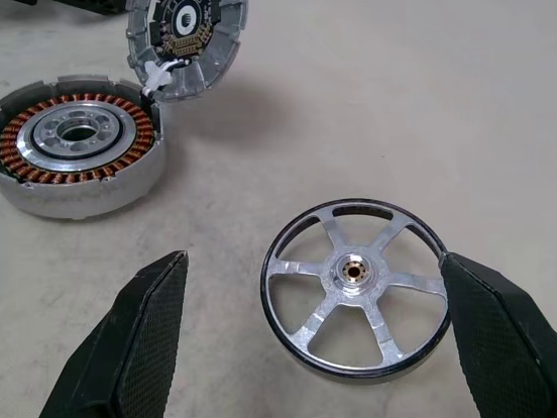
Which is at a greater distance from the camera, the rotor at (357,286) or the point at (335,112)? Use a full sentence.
Seen from the camera, of the rotor at (357,286) and the point at (335,112) the further one is the point at (335,112).
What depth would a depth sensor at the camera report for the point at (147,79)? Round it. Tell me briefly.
The point at (147,79) sits 21 cm from the camera.
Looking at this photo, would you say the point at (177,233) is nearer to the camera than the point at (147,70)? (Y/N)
Y
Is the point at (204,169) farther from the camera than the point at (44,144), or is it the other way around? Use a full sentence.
Comparing the point at (44,144) and the point at (204,169), the more distant object is the point at (204,169).
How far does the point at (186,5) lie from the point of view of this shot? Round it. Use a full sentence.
Measured from the camera, the point at (186,5) is 20 cm away.
